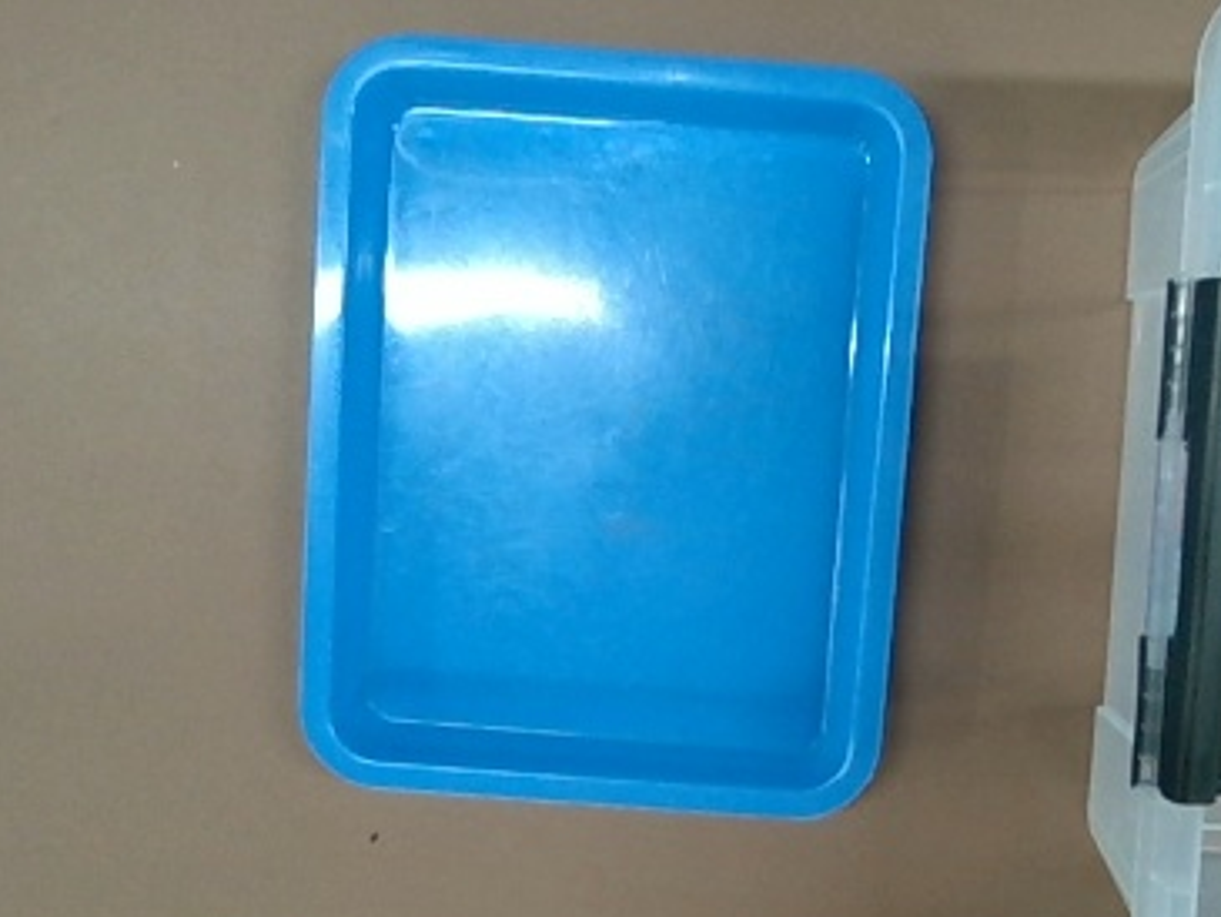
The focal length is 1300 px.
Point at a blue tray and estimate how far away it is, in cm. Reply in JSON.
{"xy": [620, 289], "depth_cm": 59.0}
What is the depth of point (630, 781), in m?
0.592
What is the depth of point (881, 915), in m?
0.628
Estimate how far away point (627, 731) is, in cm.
61.6
